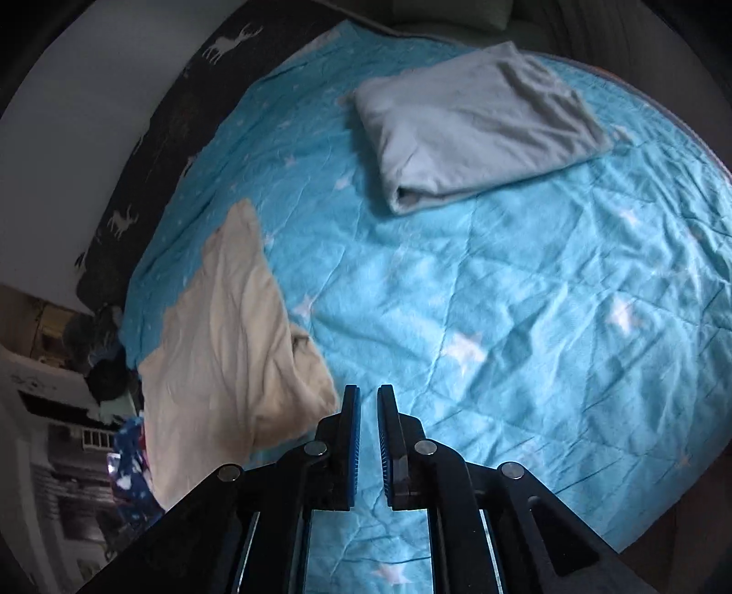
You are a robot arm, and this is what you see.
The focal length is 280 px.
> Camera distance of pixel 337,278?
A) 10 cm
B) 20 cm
B
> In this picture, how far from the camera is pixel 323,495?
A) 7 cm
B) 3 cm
A
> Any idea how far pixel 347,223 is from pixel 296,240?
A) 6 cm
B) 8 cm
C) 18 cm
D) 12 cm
A
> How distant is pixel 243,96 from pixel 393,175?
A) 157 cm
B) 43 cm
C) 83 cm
C
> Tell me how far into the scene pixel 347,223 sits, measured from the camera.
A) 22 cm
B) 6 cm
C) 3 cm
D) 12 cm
A
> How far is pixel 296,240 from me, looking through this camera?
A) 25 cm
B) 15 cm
A
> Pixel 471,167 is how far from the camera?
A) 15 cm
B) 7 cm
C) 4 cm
A
